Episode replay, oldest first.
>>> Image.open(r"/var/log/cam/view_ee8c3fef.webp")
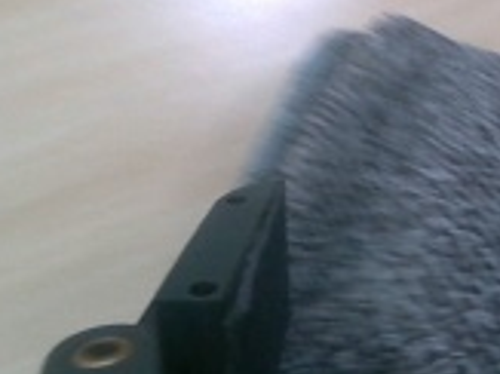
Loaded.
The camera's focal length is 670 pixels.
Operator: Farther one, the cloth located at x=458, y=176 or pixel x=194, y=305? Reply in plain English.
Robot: Between the cloth located at x=458, y=176 and pixel x=194, y=305, the greater distance from the camera belongs to the cloth located at x=458, y=176.
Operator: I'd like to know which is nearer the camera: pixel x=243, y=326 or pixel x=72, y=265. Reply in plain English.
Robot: In the depth comparison of pixel x=243, y=326 and pixel x=72, y=265, the closer one is pixel x=243, y=326.
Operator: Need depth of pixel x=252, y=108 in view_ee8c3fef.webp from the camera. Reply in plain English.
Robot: Seen from the camera, pixel x=252, y=108 in view_ee8c3fef.webp lies at a depth of 181 mm.
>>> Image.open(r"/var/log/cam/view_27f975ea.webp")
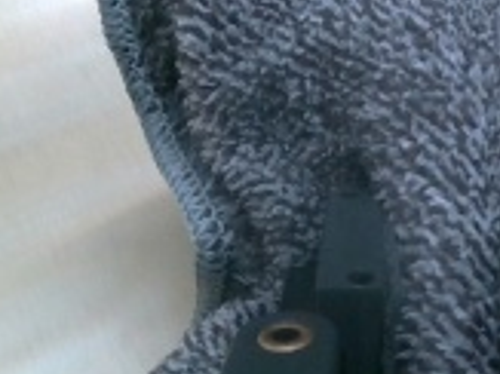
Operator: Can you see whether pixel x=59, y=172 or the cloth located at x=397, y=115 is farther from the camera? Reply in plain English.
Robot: Comparing how far pixel x=59, y=172 and the cloth located at x=397, y=115 are from the camera, the farther is pixel x=59, y=172.
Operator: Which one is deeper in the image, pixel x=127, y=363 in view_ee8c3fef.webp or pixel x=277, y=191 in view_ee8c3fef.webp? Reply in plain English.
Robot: When pixel x=277, y=191 in view_ee8c3fef.webp and pixel x=127, y=363 in view_ee8c3fef.webp are compared by camera distance, the farther is pixel x=277, y=191 in view_ee8c3fef.webp.
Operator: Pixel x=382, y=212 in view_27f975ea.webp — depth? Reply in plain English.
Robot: Along the camera's viewing axis, pixel x=382, y=212 in view_27f975ea.webp is 76 mm out.
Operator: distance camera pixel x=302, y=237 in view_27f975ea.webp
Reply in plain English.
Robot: By my estimate, pixel x=302, y=237 in view_27f975ea.webp is 88 mm from the camera.
